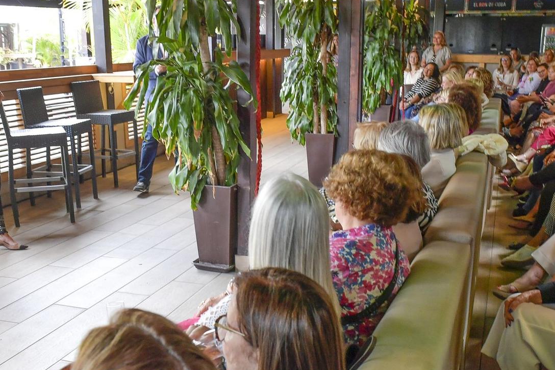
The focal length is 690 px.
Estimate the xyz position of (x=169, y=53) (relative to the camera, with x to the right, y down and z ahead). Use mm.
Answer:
(-625, -753, 4068)

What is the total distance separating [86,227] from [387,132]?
2.74 meters

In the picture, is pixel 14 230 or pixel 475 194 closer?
pixel 475 194

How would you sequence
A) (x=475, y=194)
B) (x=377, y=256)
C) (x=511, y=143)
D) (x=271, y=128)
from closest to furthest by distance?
(x=377, y=256), (x=475, y=194), (x=511, y=143), (x=271, y=128)

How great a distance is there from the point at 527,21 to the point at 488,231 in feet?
51.8

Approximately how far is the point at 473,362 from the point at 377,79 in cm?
521

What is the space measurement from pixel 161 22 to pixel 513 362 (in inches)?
106

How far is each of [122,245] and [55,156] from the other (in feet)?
7.44

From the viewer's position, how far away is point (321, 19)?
6407 millimetres

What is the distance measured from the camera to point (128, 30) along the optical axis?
36.5 ft

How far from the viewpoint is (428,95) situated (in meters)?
8.05

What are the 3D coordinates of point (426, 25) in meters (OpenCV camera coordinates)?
(2.53, -2.68, 12.07)

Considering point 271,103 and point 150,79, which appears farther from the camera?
point 271,103

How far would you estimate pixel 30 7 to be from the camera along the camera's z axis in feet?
38.7

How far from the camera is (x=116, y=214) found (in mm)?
5762

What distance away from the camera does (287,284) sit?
129cm

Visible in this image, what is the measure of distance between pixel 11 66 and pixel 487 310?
13126mm

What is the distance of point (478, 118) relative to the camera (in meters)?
5.65

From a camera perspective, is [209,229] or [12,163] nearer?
[209,229]

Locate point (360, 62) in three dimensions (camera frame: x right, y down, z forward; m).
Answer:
(0.77, -1.12, 6.51)

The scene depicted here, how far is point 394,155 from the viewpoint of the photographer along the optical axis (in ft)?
8.04

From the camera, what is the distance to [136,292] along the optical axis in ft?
12.9

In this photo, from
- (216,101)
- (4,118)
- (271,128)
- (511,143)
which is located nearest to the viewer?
(216,101)
